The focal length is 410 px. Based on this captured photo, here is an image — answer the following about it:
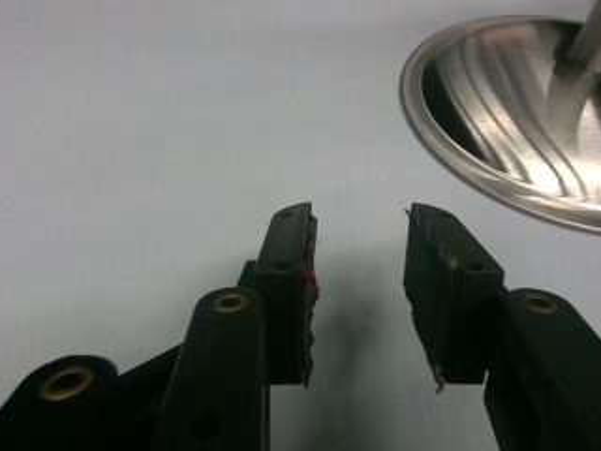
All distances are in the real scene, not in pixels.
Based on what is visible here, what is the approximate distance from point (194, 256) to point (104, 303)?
0.030 metres

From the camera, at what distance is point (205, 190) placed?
155mm

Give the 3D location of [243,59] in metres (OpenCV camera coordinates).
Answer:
(-0.029, -0.084, 0.208)

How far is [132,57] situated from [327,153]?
122mm

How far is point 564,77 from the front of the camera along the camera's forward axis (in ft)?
0.588

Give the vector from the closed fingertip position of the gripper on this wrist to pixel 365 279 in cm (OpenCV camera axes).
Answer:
(0.5, 1.5, 1.8)

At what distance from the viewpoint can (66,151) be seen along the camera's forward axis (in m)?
0.172

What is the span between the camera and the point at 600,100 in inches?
6.70

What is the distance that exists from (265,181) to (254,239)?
0.089ft

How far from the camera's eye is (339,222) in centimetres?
14.3

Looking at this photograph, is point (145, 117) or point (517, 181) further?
point (145, 117)

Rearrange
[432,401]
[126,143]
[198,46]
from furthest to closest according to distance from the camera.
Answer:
[198,46], [126,143], [432,401]

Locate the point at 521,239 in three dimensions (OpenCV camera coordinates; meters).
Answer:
(0.075, 0.005, 0.135)

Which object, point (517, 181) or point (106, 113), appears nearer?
point (517, 181)

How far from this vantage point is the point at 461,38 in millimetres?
204

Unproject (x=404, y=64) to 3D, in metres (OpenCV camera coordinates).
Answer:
(0.051, -0.079, 0.196)

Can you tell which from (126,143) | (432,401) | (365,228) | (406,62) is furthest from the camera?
(406,62)

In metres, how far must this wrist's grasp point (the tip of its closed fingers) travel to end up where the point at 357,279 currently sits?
0.024

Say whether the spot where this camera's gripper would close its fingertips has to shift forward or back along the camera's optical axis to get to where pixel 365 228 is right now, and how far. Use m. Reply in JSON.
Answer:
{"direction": "forward", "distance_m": 0.030}

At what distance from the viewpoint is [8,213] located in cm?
15.3

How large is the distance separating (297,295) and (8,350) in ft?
0.325

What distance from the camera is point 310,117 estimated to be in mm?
178

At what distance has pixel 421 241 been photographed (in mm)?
85

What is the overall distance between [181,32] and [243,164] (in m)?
0.110

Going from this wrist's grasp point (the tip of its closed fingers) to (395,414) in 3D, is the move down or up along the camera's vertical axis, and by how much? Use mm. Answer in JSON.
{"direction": "down", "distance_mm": 47}

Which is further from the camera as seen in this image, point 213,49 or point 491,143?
point 213,49
